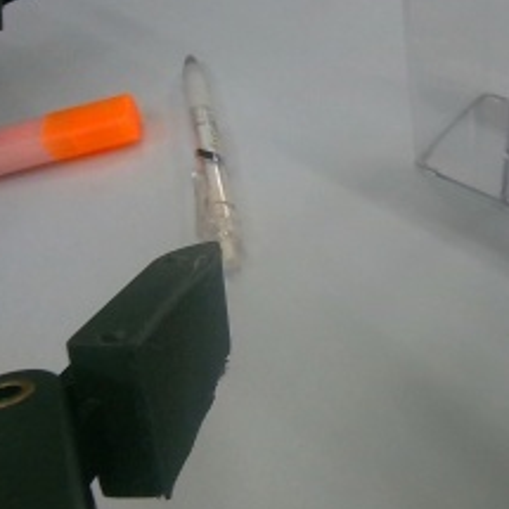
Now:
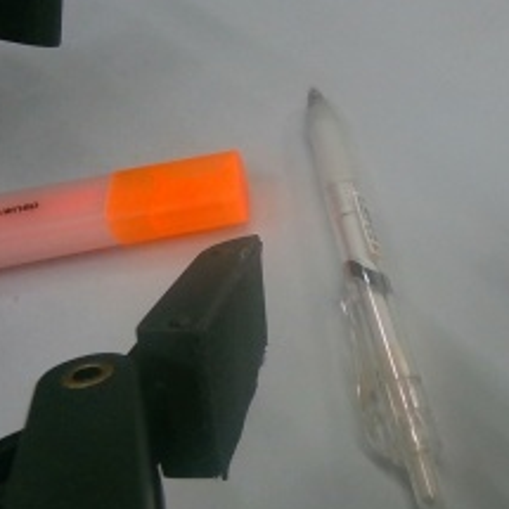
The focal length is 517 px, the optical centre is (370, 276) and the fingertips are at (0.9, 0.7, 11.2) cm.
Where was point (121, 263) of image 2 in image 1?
[57, 175]
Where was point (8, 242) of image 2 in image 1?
out of view
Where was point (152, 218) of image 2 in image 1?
[74, 141]
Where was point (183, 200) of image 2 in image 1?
[95, 128]
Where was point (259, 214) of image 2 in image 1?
[148, 135]
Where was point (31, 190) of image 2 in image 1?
out of view
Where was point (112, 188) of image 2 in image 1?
[45, 124]
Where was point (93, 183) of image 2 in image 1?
[32, 121]
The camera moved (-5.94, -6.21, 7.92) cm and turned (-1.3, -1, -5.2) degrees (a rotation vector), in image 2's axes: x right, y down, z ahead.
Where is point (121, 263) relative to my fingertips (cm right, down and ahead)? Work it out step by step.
In image 1: (57, 175)
Lens distortion: small
Corrected for the turn = (57, 175) rotated by (1.3, 1, 5.2) degrees = (78, 136)
Disparity in y = 136 - 263 = -127 px
Pixels from centre = 136 - 276 = -140 px
Depth = (focal length * move down - pixels from centre * move ahead) / disparity = (517 * (-6.21) - (-140) * 7.92) / (-127) = (-3210.57 - (-1108.8)) / (-127) = -2101.77 / (-127) = 16.5 cm
Right of the camera = (x - centre x) * depth / focal length = (121 - 370) * 16.5 / 517 = -7.9 cm
Down from the camera = (y - centre y) * depth / focal length = (263 - 276) * 16.5 / 517 = -0.4 cm
Offset = (right, down, depth) - fingertips = (-7.9, -0.4, 16.5) - (0.9, 0.7, 11.2) = (-8.8, -1.1, 5.3) cm
Is that point where the fingertips would close? no
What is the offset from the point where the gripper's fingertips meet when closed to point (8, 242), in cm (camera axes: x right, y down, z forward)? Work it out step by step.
In image 1: out of view, so can't triangulate
Estimated depth ~ 15.0 cm
Right of the camera = (x - centre x) * depth / focal length = (8 - 370) * 15.0 / 517 = -10.5 cm
Down from the camera = (y - centre y) * depth / focal length = (242 - 276) * 15.0 / 517 = -1.0 cm
Offset = (right, down, depth) - fingertips = (-10.5, -1.0, 15.0) - (0.9, 0.7, 11.2) = (-11.4, -1.7, 3.8) cm
Is that point where the fingertips would close? no
